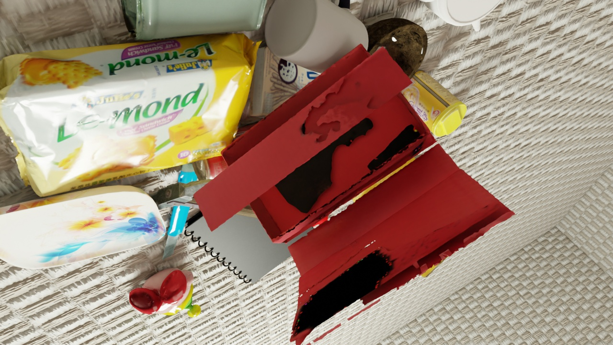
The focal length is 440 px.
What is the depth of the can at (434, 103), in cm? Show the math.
Edge pixels: (408, 86), (457, 127)
True span ≈ 10.9 cm
Apparent span = sqrt((457 - 408)^2 + (127 - 86)^2) = 64 px
Distance = focal length * true span / apparent span = 440 * 10.9 / 64 = 74.9 cm
